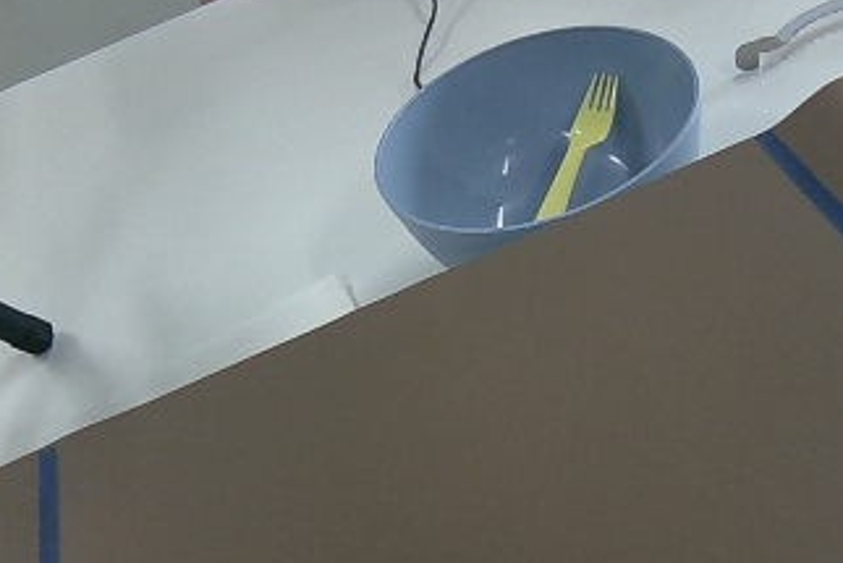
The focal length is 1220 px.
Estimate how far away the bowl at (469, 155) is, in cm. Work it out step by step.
Physical size ≈ 19.3 cm
Edges: (386, 199), (688, 60)
Apparent size = √((688 − 386)² + (199 − 60)²) = 332 px
Depth = focal length × physical size ÷ apparent size = 1220 × 19.3 ÷ 332 = 70.9 cm
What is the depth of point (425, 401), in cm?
55.9
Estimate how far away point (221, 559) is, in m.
0.527
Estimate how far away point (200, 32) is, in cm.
112.7
